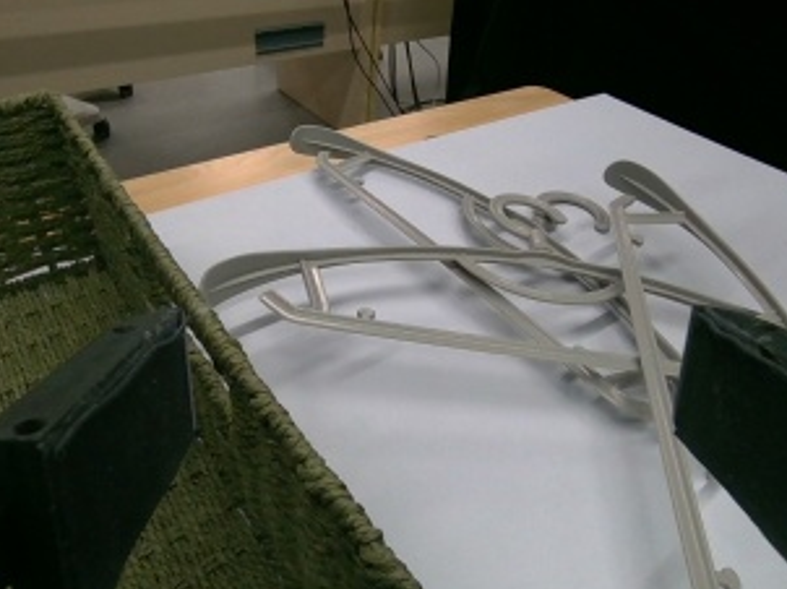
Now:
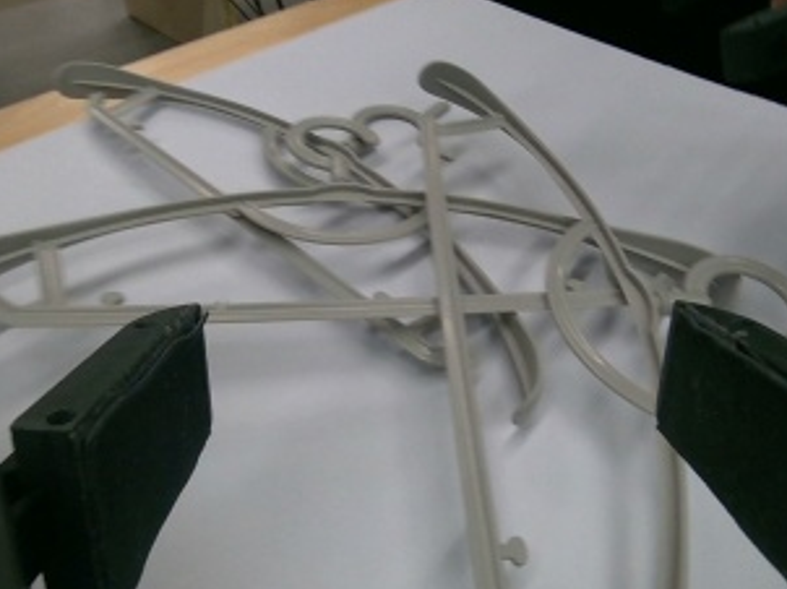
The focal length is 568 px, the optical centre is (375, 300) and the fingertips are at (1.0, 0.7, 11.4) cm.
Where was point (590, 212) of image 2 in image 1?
[773, 306]
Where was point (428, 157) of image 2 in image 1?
[621, 239]
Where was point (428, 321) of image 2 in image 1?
[626, 376]
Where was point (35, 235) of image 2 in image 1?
[303, 255]
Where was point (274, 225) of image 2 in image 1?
[488, 277]
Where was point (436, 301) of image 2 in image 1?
[638, 358]
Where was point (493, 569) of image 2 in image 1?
out of view
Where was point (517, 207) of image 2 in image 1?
[697, 293]
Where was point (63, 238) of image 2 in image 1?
[320, 261]
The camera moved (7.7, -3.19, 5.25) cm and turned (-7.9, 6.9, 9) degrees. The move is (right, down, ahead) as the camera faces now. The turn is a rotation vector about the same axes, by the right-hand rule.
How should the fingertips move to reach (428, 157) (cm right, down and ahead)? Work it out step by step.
In image 1: (621, 239)
Lens distortion: small
With the camera's turn undone = (621, 239) rotated by (7.9, -6.9, -9) degrees = (531, 130)
Shift in x = 531 − 428 = 103 px
Pixels from centre = 531 − 375 = 156 px
Depth = (focal length × move right − pixels from centre × move ahead) / shift = (568 × 7.7 − 156 × 5.25) / 103 = (4373.6 − 819) / 103 = 3554.6 / 103 = 34.5 cm
Right of the camera = (x − centre x) × depth / focal length = (428 − 375) × 34.5 / 568 = 3.2 cm
Down from the camera = (y − centre y) × depth / focal length = (157 − 300) × 34.5 / 568 = -8.7 cm
Offset = (right, down, depth) − fingertips = (3.2, -8.7, 34.5) − (1.0, 0.7, 11.4) = (2.2, -9.4, 23.1) cm
Between the fingers? no
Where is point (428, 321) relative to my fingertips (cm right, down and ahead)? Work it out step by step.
In image 1: (626, 376)
Lens distortion: small
With the camera's turn undone = (626, 376) rotated by (7.9, -6.9, -9) degrees = (550, 263)
Shift in x = 550 − 428 = 122 px
Pixels from centre = 550 − 375 = 175 px
Depth = (focal length × move right − pixels from centre × move ahead) / shift = (568 × 7.7 − 175 × 5.25) / 122 = (4373.6 − 918.75) / 122 = 3454.85 / 122 = 28.3 cm
Right of the camera = (x − centre x) × depth / focal length = (428 − 375) × 28.3 / 568 = 2.6 cm
Down from the camera = (y − centre y) × depth / focal length = (321 − 300) × 28.3 / 568 = 1.0 cm
Offset = (right, down, depth) − fingertips = (2.6, 1.0, 28.3) − (1.0, 0.7, 11.4) = (1.6, 0.3, 16.9) cm
Between the fingers? no
